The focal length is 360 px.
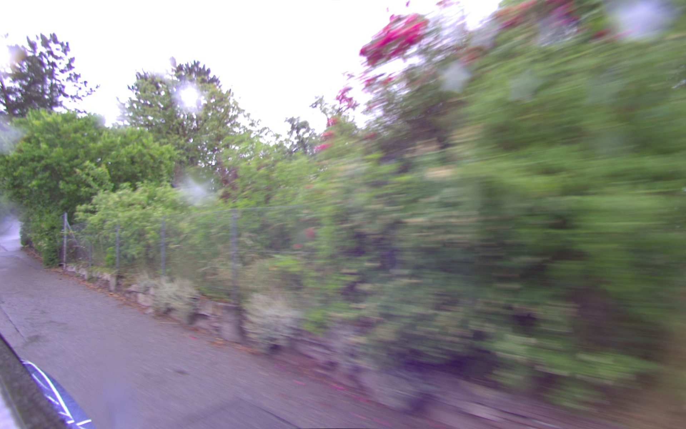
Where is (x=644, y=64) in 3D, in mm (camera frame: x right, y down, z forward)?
(1750, -822, 2032)

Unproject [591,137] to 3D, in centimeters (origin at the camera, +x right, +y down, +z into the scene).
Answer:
(147, -43, 206)

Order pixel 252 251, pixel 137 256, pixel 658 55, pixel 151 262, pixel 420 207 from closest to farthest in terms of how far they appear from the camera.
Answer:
pixel 658 55, pixel 420 207, pixel 252 251, pixel 137 256, pixel 151 262

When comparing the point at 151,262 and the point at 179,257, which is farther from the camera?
the point at 151,262

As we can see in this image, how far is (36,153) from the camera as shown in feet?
34.1

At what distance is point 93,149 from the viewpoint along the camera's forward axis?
37.0 ft

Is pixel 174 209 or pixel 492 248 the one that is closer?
pixel 492 248

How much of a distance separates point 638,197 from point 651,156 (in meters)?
0.56

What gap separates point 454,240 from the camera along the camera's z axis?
2.25 meters

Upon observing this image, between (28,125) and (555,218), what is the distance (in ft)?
48.2

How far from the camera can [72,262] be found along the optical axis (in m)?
9.90

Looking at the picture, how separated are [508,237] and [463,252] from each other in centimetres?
31

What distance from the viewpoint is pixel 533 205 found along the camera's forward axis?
1.93 m

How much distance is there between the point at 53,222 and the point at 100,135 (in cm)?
310

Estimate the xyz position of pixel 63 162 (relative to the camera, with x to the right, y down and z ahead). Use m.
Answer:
(-7.98, -1.43, 10.39)

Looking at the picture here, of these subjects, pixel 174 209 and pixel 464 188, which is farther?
pixel 174 209

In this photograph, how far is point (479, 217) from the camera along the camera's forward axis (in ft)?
8.07

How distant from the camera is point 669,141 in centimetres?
198

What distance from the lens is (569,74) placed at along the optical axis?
6.80 feet

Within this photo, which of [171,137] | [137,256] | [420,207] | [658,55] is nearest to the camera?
[658,55]

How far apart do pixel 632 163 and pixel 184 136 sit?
22627mm

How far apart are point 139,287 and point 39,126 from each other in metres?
5.61

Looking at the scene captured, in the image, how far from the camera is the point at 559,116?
224cm
